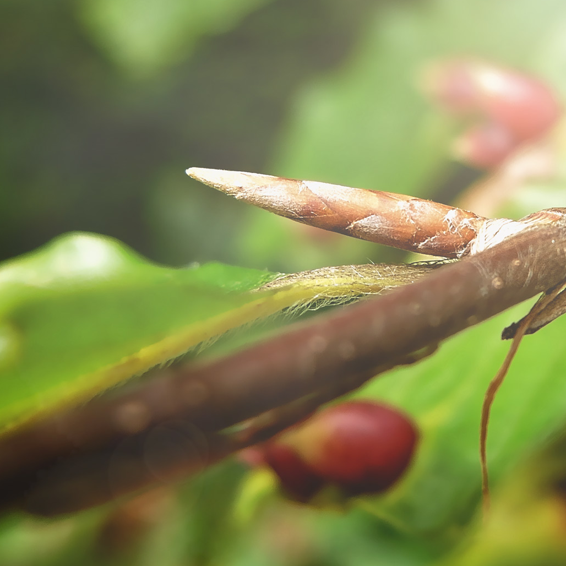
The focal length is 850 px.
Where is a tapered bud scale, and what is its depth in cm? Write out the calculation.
Location: (354, 211)
Endpoints: (187, 172), (474, 237)
Size in the image = sqrt((474 - 187)^2 + (237 - 172)^2) = 294 px
Physical size ≈ 1.8 cm
Distance = focal length * physical size / size in the image = 850 * 1.8 / 294 = 5.2 cm
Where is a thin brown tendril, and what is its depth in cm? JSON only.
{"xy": [501, 379], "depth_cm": 4.8}
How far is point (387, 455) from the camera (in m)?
0.060
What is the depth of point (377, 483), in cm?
6.0
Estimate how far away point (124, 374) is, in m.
0.044
